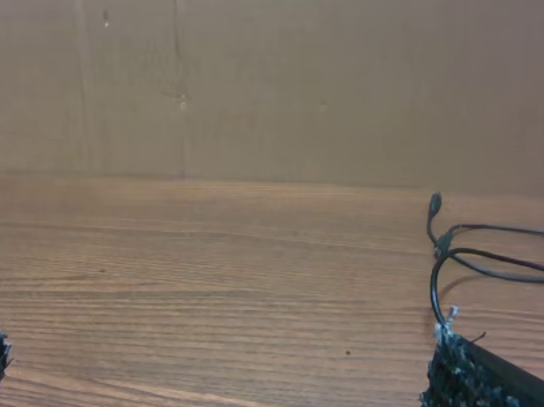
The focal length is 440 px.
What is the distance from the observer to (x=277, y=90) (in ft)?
1.921

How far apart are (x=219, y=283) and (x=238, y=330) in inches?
2.63

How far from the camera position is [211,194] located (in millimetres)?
601

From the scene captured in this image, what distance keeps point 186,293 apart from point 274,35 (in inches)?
13.55

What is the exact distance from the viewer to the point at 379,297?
0.412 meters

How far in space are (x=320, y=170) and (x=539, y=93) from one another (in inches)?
10.85

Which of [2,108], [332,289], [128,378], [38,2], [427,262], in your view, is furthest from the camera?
[2,108]

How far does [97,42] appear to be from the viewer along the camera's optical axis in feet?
1.886

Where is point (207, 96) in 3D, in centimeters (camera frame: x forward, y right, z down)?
(59.6, -9.0, -14.8)

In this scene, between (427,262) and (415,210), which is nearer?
(427,262)

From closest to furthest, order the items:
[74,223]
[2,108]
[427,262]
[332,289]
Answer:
[332,289] → [427,262] → [74,223] → [2,108]

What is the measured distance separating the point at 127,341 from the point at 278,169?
13.87 inches

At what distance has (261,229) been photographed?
1.690 ft

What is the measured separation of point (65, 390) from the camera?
300 mm

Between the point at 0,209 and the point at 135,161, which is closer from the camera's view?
the point at 0,209

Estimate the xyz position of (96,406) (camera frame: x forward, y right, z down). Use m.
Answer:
(0.291, -0.121, 0.140)

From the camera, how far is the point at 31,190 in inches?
23.60

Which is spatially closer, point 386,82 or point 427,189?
point 386,82

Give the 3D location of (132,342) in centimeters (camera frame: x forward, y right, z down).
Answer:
(34.6, -11.3, 11.3)

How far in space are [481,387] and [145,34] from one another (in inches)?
23.08

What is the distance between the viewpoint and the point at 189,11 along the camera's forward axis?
21.67 inches

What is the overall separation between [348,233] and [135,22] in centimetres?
38.7

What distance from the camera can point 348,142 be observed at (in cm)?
60.8
